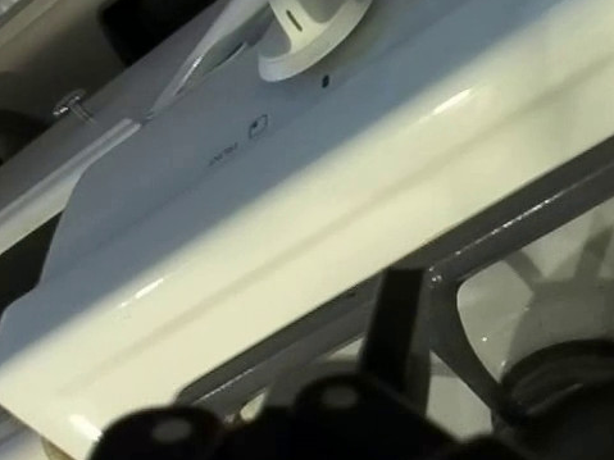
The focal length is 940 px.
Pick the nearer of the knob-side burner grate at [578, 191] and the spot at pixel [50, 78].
The knob-side burner grate at [578, 191]

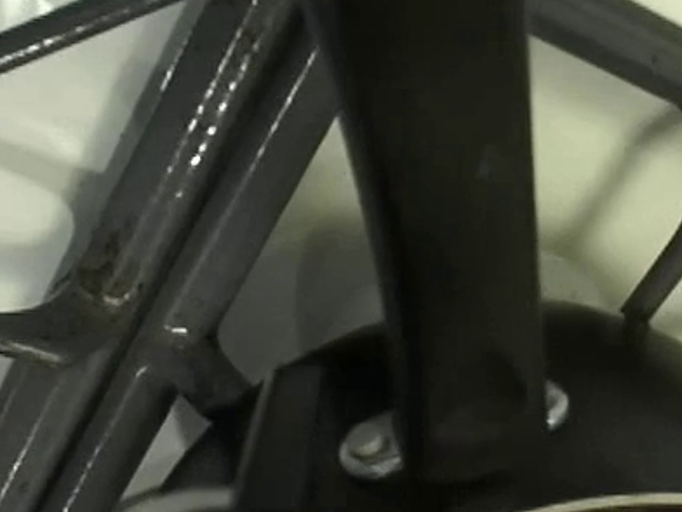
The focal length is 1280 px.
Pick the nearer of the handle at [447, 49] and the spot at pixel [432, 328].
The handle at [447, 49]

